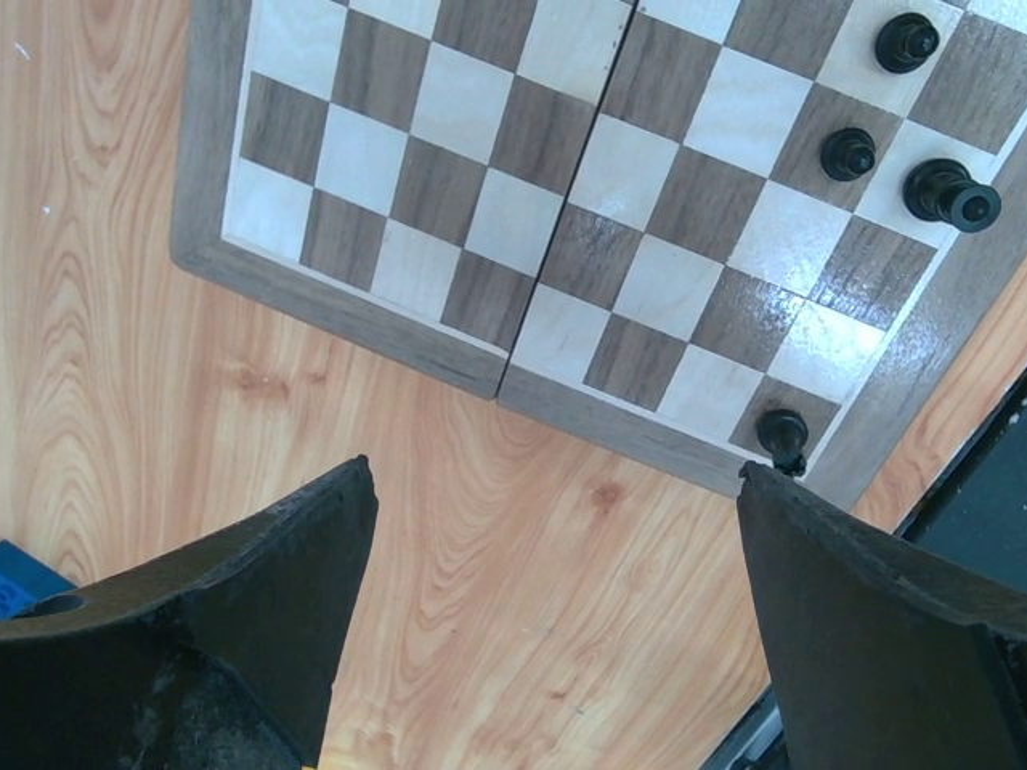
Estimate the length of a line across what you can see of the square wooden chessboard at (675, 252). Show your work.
Real size: about 30.5 cm
Edges: (175, 252), (1026, 252)
Size in pixels = 1026 - 175 = 851 px
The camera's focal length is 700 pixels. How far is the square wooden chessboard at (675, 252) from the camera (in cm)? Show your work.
Depth = focal length * real size / size in pixels = 700 * 30.5 / 851 = 25.1 cm
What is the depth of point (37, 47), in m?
0.275
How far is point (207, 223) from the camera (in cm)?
26.6
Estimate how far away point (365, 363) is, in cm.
30.7
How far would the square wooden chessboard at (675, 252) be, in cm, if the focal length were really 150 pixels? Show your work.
Depth = focal length * real size / size in pixels = 150 * 30.5 / 851 = 5.4 cm
